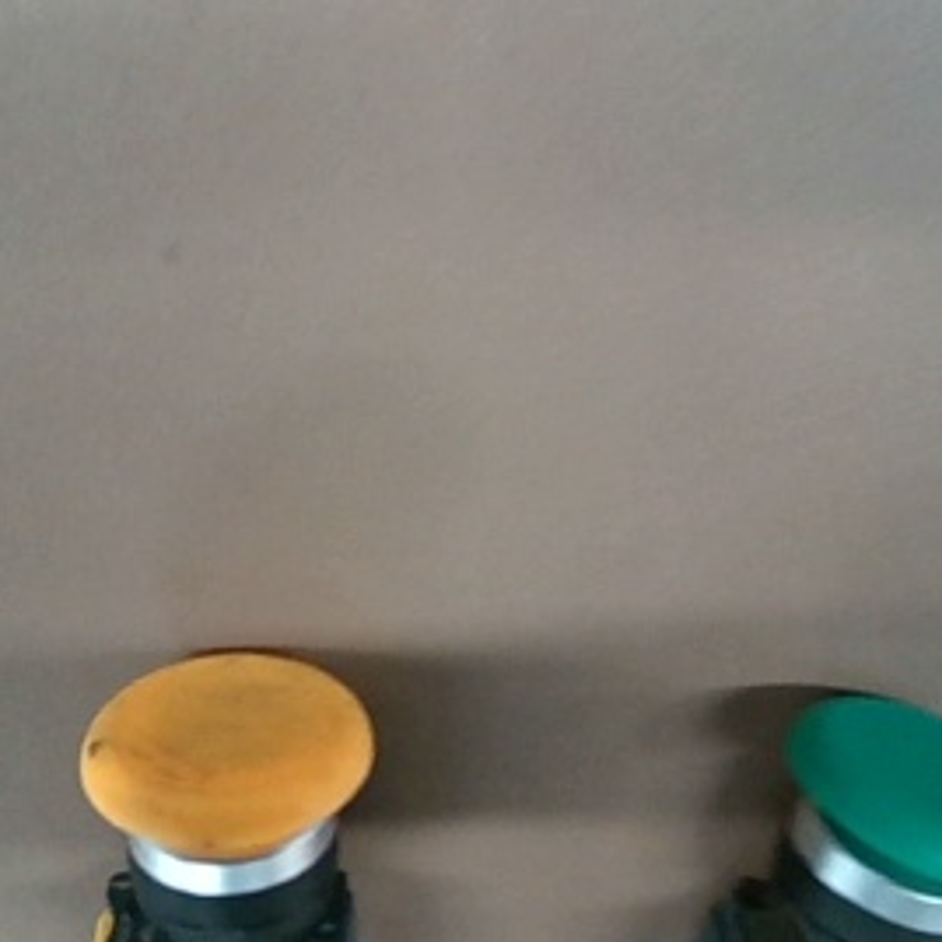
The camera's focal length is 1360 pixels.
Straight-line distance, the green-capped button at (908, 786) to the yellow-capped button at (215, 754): 3.7 inches.
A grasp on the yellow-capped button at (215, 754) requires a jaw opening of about 1.5 inches.
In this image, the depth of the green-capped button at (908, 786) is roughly 7.3 inches.
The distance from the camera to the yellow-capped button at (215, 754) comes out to 7.1 inches.
